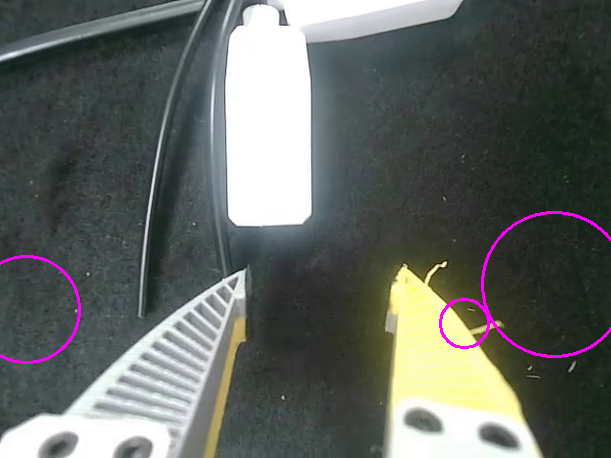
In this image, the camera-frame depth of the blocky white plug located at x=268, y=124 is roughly 0.107 meters.
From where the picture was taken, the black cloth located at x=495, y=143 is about 0.136 meters away.
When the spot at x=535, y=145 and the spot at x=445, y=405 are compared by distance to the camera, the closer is the spot at x=445, y=405.
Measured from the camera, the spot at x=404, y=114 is 0.136 meters away.
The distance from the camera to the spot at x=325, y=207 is 0.137 meters.
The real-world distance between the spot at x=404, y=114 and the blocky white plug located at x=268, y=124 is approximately 0.050 meters.
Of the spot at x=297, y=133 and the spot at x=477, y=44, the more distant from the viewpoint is the spot at x=477, y=44.
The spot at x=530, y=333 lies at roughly 0.139 meters from the camera.
